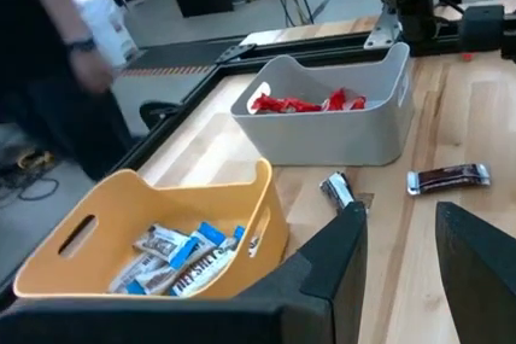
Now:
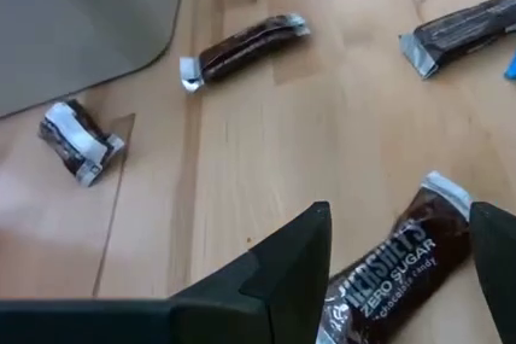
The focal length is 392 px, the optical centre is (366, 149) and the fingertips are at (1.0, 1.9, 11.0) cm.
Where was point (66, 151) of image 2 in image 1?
[338, 204]
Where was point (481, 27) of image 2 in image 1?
out of view
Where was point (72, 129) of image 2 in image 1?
[343, 193]
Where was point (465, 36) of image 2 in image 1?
out of view
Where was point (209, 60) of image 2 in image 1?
[426, 181]
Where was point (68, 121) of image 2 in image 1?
[341, 187]
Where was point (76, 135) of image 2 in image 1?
[344, 197]
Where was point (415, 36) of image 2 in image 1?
out of view
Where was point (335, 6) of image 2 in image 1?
[509, 171]
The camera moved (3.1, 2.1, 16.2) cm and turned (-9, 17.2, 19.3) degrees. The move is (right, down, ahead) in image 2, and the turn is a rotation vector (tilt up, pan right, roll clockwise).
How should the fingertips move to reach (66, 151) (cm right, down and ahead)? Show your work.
In image 1: (338, 204)
Lens distortion: small
With the camera's turn undone = (338, 204) rotated by (9, -17.2, -19.3) degrees = (227, 171)
Shift in x = 227 − 66 = 161 px
Pixels from centre = 227 − 366 = -139 px
Depth = (focal length × move right − pixels from centre × move ahead) / shift = (392 × 3.1 − (-139) × 16.2) / 161 = (1215.2 − (-2251.8)) / 161 = 3467 / 161 = 21.5 cm
Right of the camera ≈ -16.6 cm
Down from the camera ≈ 0.1 cm
From the fingertips = (right, down, depth) − fingertips = (-16.6, 0.1, 21.5) − (1.0, 1.9, 11.0) = (-17.6, -1.8, 10.5) cm
Would closing now pinch that exact spot? no
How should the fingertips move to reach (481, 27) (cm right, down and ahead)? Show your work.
In image 1: out of view, so can't triangulate
Estimated depth ≈ 18.8 cm
Right of the camera = (x − centre x) × depth / focal length = (481 − 366) × 18.8 / 392 = 5.5 cm
Down from the camera = (y − centre y) × depth / focal length = (27 − 149) × 18.8 / 392 = -5.9 cm
From the fingertips = (right, down, depth) − fingertips = (5.5, -5.9, 18.8) − (1.0, 1.9, 11.0) = (4.5, -7.8, 7.8) cm
Would closing now pinch that exact spot? no
